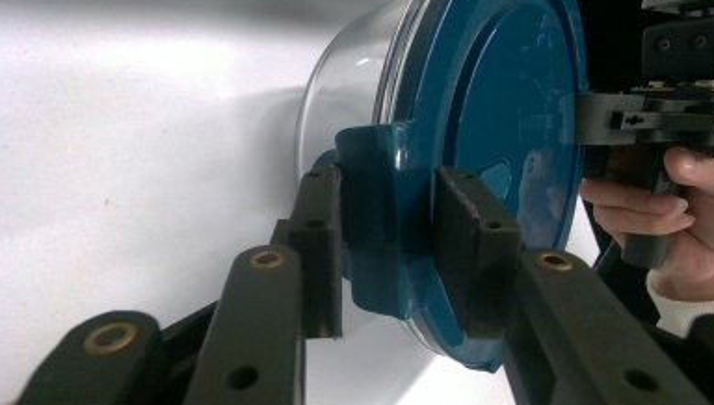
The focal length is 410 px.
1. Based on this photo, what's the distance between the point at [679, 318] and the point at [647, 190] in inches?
Around 4.8 in, point to point.
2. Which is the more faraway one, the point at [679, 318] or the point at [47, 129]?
I'd go with the point at [679, 318].
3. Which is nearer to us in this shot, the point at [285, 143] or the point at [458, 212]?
The point at [458, 212] is closer to the camera.
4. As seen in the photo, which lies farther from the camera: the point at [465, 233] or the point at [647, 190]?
the point at [647, 190]
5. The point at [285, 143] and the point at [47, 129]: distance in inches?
Roughly 3.2 in.
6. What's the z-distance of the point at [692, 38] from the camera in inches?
Approximately 9.0 in.
